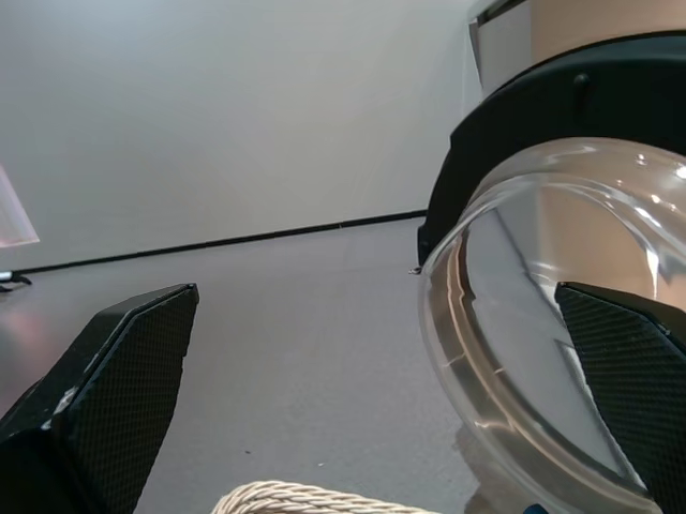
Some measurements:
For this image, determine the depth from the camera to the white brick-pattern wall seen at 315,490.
There isn't a white brick-pattern wall in this view.
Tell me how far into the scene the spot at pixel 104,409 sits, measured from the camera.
I'd say 0.07 m.
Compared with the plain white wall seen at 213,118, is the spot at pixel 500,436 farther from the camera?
Nope.
